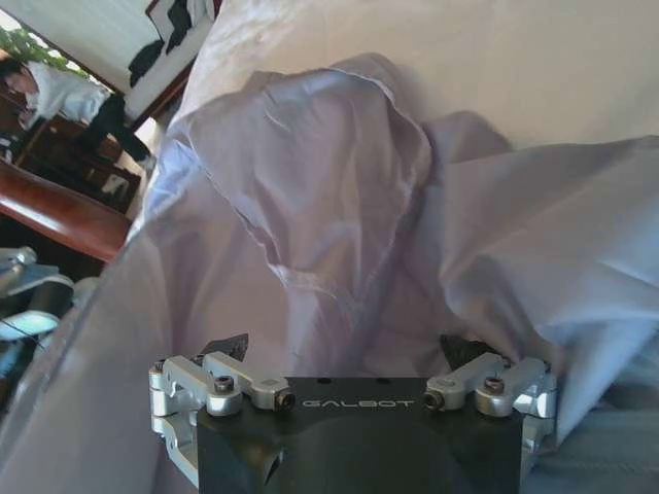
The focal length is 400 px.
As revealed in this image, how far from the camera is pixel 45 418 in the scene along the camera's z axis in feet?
0.866

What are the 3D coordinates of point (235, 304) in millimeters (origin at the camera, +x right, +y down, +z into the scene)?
(-71, 43, 319)

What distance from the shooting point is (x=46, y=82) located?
9.749ft

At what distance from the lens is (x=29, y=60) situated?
3.845m

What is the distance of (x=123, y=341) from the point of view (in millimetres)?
318

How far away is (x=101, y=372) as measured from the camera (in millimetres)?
293

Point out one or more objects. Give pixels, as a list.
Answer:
- fabric [330, 185]

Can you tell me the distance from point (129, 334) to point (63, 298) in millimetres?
2087

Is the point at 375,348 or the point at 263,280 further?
the point at 263,280

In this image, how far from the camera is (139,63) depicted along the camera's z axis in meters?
3.544

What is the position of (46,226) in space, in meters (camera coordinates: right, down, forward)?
(-0.494, -0.041, 0.710)

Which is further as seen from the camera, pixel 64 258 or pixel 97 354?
pixel 64 258

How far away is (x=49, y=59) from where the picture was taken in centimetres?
381.9

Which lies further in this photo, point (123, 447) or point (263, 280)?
point (263, 280)

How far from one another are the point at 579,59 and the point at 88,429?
36.8 centimetres

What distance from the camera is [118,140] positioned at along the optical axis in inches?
128.72

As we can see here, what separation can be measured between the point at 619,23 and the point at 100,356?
39.3cm

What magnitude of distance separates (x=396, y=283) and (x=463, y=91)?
0.141m
